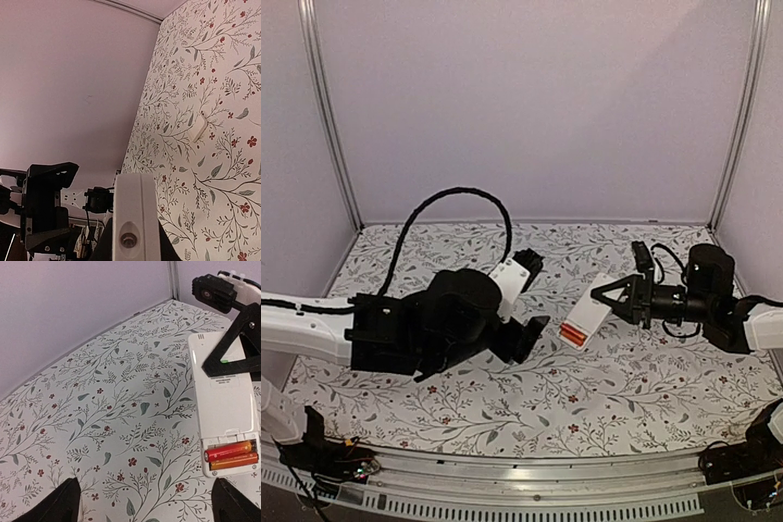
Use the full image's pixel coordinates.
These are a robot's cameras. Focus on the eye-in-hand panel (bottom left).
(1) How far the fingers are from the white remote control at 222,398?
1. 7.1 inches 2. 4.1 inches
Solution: 2
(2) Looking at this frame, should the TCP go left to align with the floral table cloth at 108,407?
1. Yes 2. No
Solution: 1
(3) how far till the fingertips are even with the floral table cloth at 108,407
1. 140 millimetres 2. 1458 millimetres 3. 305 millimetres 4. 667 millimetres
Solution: 3
